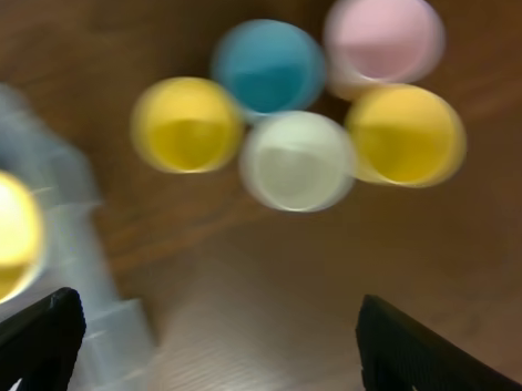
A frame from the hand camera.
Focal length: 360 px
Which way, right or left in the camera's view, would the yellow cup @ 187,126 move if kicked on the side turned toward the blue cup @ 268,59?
left
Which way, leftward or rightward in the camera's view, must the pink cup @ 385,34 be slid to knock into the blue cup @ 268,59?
leftward
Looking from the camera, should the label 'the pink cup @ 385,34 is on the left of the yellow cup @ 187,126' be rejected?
yes
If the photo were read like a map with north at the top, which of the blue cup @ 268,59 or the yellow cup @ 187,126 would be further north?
the blue cup
